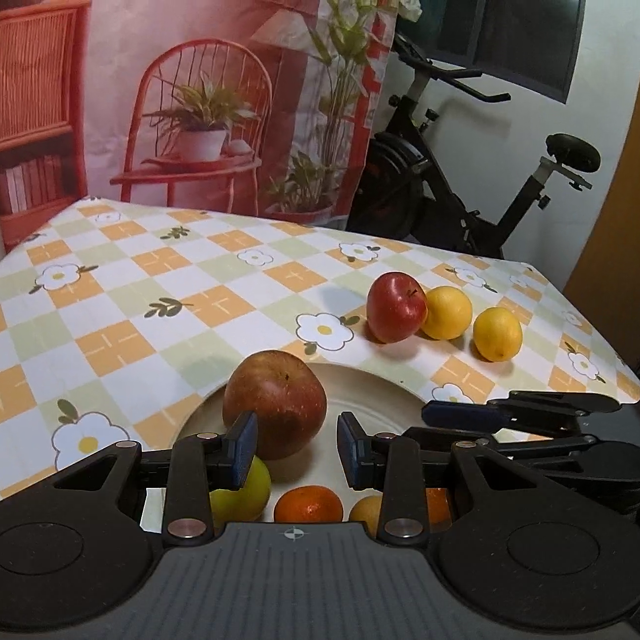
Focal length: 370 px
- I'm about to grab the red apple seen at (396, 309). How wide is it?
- 5.6 cm.
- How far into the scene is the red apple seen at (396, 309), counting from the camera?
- 31.4 cm.
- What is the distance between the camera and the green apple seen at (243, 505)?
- 16.1 cm.
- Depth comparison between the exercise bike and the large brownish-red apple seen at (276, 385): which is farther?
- The exercise bike.
